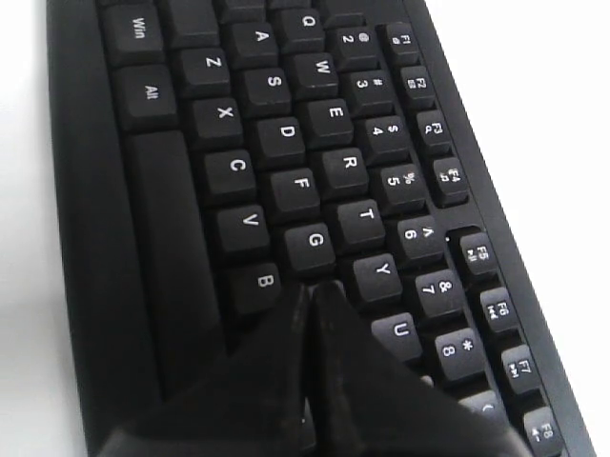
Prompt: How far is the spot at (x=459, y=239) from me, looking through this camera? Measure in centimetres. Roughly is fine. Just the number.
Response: 16

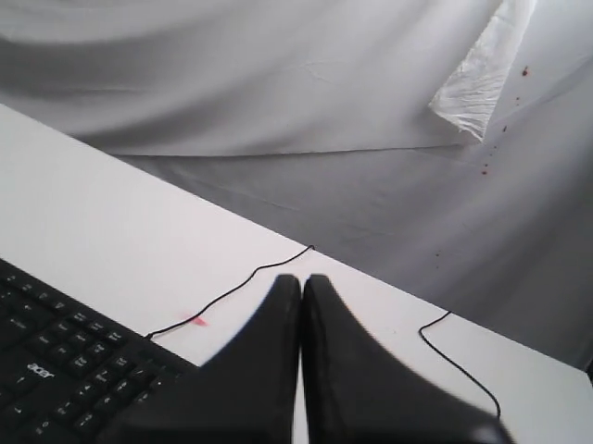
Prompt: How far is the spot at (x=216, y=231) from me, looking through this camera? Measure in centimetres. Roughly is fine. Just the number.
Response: 70

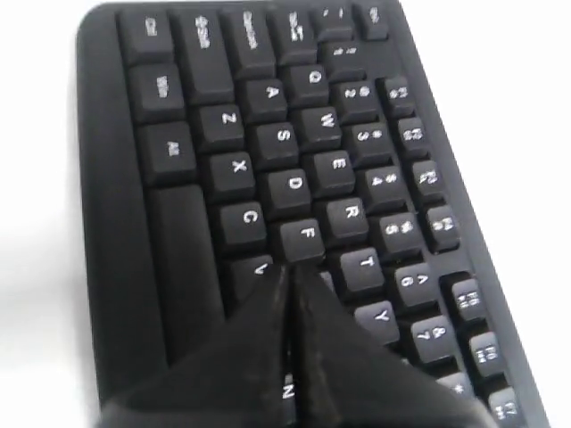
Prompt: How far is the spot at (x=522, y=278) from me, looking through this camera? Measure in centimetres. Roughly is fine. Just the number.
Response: 20

